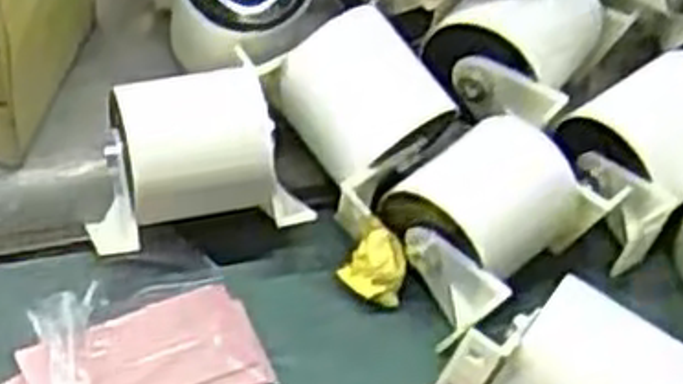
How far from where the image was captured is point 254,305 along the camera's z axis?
1.823 feet

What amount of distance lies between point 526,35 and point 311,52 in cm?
11.2

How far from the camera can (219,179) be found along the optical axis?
529 mm

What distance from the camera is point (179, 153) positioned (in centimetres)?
51.9

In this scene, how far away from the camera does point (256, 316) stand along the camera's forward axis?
0.553 m

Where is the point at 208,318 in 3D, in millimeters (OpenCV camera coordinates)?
(-56, 53, 525)

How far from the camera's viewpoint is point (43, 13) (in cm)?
53.6

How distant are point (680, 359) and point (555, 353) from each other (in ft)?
0.159

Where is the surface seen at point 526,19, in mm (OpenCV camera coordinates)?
(82, -78, 599)

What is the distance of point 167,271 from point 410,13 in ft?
0.565

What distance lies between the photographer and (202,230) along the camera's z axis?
0.560 m

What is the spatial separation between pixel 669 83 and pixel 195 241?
0.233 metres

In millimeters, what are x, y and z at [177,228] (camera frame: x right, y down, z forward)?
(-72, 16, 549)

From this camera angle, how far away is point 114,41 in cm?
61.1

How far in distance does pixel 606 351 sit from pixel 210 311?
0.528ft

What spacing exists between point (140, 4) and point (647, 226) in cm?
25.9

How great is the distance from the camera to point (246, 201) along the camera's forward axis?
540mm

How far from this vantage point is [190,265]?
55.0 cm
